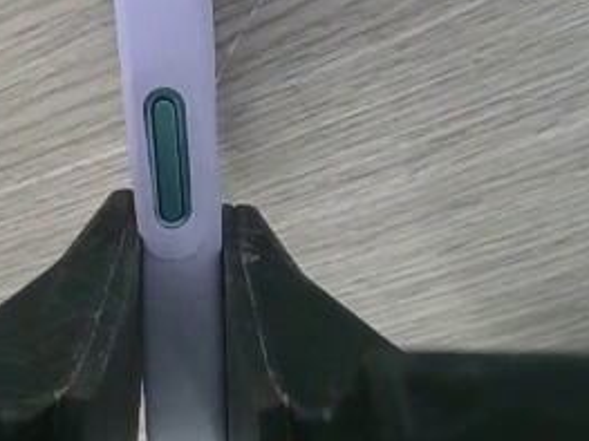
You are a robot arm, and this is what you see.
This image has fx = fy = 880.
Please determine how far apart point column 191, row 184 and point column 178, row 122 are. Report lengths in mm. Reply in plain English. Straight-line distance, point column 191, row 184 to point column 178, row 122: 9 mm.
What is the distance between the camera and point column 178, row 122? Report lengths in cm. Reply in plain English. The z-distance from the camera to point column 178, row 122 is 11.4 cm.
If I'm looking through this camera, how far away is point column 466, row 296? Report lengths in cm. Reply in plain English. In this image, the depth of point column 466, row 296 is roughly 22.9 cm.
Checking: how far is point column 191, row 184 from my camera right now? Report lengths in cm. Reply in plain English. From where the picture was taken, point column 191, row 184 is about 11.7 cm away.
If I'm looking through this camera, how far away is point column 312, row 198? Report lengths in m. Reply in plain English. The distance between the lens and point column 312, row 198 is 0.218 m.
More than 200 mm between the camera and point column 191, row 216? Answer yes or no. no
